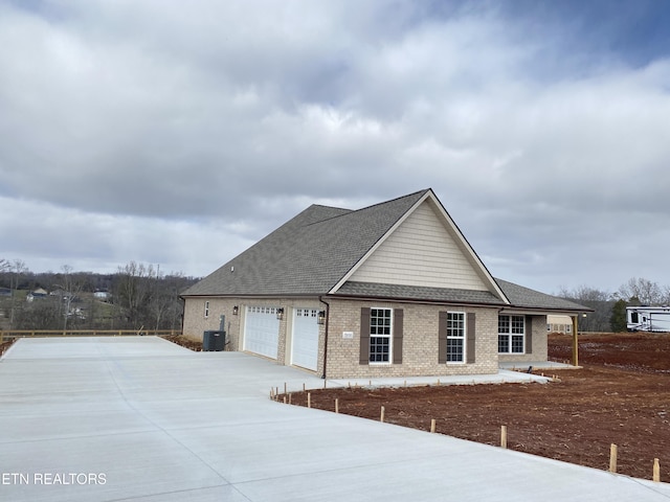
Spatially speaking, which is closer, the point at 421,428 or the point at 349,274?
the point at 421,428

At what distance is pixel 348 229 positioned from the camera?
2042 cm

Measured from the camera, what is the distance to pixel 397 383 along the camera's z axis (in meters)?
15.0

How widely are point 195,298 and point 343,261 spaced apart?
17164mm

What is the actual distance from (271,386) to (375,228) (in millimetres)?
6987

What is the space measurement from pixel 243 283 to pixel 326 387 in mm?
11029

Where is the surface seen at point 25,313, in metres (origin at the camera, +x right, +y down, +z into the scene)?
(-37.63, 7.58, 58.97)

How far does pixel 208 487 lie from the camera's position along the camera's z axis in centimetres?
512

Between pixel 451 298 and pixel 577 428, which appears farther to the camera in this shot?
pixel 451 298

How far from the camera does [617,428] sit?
9516 mm

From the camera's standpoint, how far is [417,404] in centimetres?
1174

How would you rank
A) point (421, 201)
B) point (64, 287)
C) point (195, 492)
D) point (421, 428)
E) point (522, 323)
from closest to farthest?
point (195, 492) < point (421, 428) < point (421, 201) < point (522, 323) < point (64, 287)

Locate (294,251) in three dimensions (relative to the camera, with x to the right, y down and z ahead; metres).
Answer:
(-1.92, 0.02, 23.08)

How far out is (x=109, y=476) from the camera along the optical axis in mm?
5441

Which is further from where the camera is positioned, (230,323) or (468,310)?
(230,323)

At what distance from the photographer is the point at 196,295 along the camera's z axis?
29.5m

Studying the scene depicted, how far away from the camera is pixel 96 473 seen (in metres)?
5.54

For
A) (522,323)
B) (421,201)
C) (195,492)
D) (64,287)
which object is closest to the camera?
(195,492)

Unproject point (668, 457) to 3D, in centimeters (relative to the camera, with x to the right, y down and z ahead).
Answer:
(505, 313, 734)

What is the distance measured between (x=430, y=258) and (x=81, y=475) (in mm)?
14169

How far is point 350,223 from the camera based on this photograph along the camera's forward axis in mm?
21266

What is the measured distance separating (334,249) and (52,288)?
72290 millimetres

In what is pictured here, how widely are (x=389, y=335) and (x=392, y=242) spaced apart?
3.25 metres
